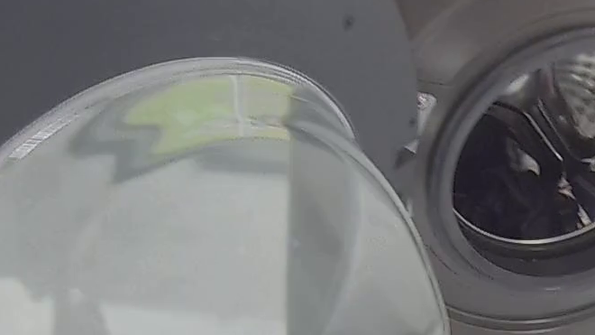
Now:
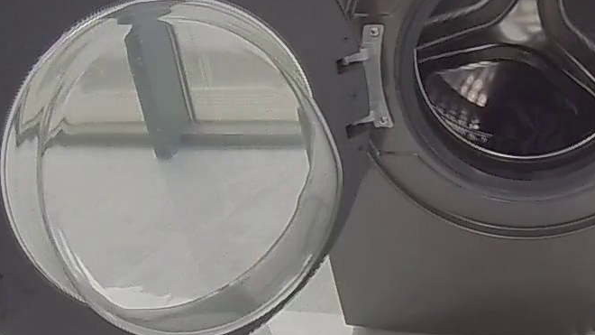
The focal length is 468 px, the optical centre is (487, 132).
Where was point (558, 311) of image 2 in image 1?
out of view
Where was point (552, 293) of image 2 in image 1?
out of view
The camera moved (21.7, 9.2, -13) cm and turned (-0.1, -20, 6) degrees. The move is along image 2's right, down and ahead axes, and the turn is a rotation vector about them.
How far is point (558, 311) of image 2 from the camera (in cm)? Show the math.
Same point in image 1: out of view, so can't triangulate
Depth by eye ~ 72.3 cm
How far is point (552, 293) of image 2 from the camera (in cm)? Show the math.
Same point in image 1: out of view, so can't triangulate
Depth by eye ~ 70.4 cm
